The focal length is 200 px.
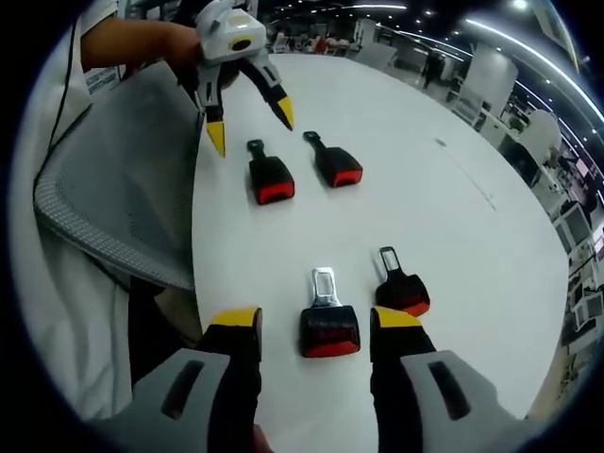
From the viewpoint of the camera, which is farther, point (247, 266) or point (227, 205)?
point (227, 205)

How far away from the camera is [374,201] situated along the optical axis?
0.295 m

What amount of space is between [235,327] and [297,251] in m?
0.150

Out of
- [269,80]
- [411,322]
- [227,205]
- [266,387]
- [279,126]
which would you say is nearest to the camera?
[411,322]

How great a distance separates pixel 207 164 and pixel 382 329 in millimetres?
338

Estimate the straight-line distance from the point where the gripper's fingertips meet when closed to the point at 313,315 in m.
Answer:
0.045

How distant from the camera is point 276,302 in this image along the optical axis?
0.190 meters

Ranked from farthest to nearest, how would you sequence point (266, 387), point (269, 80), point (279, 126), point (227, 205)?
1. point (279, 126)
2. point (227, 205)
3. point (269, 80)
4. point (266, 387)

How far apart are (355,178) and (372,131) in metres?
0.219

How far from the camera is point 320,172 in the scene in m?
0.315

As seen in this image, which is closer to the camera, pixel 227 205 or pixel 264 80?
pixel 264 80

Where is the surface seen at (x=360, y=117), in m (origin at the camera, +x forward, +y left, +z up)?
(0.459, -0.140, 0.285)

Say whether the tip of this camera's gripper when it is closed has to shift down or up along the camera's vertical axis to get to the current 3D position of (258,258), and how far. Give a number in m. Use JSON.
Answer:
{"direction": "up", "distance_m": 0.026}

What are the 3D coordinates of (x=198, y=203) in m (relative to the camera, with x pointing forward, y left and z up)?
(0.251, 0.153, 0.032)

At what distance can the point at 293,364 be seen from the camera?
0.505 ft

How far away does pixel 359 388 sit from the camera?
14.3cm

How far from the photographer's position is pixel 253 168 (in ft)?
0.849

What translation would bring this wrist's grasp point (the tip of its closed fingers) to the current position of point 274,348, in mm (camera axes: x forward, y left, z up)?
(36, 36, -54)

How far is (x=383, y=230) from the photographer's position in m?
0.263

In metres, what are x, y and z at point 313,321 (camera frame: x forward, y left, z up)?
(0.163, -0.005, -0.084)

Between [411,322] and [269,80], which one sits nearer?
[411,322]

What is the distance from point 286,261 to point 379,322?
0.147 m

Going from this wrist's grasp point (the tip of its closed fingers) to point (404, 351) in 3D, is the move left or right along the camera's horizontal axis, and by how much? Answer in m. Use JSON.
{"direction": "right", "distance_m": 0.034}

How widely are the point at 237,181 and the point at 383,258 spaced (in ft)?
0.759

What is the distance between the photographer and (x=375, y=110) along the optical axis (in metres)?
0.507

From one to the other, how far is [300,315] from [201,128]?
0.453 meters

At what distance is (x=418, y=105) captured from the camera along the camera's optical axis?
68.1 centimetres
